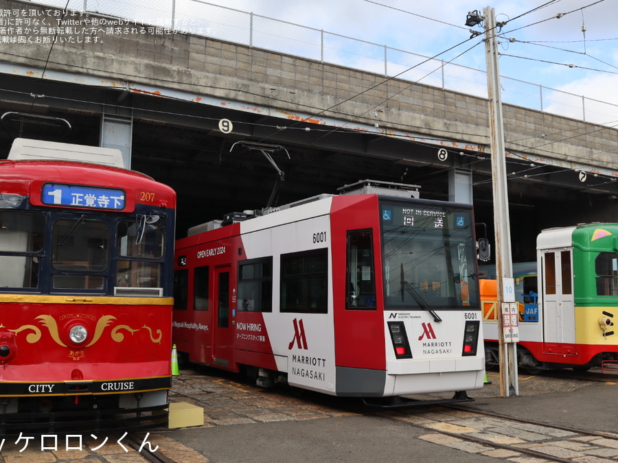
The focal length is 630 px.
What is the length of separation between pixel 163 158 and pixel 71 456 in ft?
43.9

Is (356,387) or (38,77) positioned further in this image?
(38,77)

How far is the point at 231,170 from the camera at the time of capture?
20.2m

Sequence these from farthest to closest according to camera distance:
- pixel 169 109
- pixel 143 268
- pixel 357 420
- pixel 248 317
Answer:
1. pixel 169 109
2. pixel 248 317
3. pixel 357 420
4. pixel 143 268

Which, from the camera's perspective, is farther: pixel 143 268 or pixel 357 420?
pixel 357 420

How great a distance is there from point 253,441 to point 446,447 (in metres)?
2.10

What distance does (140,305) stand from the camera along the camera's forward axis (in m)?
7.03

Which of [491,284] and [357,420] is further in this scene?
[491,284]

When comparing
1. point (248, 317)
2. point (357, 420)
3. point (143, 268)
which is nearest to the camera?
point (143, 268)

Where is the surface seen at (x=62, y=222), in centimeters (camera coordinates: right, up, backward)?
(-266, 10, -677)

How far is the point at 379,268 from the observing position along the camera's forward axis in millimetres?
8371

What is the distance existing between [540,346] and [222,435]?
888 centimetres

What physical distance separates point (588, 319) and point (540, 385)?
5.63 feet

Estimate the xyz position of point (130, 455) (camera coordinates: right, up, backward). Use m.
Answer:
(-1.77, -2.23, -6.26)

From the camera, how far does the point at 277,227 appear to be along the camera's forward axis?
10.4m

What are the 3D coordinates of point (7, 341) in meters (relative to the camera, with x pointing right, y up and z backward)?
(-3.05, -1.12, -6.36)

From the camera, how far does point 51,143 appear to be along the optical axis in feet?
26.4

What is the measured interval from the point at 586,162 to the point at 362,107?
877cm

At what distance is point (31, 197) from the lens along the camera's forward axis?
21.9 feet

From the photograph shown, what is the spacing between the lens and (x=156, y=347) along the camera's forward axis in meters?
7.11

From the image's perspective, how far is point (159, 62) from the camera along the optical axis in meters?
13.6

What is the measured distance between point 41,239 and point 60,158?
5.41 ft

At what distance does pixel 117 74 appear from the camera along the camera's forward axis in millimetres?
13178
